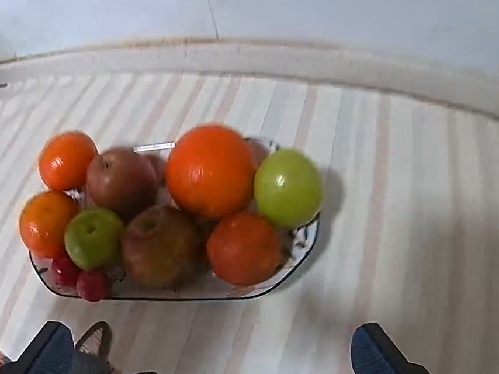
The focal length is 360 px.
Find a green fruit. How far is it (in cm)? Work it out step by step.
Location: (289, 185)
Edge pixels: (288, 149), (288, 228)
Span in the image = 228 − 149 = 79 px
True span ≈ 5.8 cm
Depth = focal length × true span ÷ span in the image = 360 × 5.8 ÷ 79 = 26.4 cm
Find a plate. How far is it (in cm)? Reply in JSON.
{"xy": [208, 288], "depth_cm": 28.1}
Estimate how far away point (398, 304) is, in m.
0.258
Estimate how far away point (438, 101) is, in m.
0.342
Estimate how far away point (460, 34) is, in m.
0.267
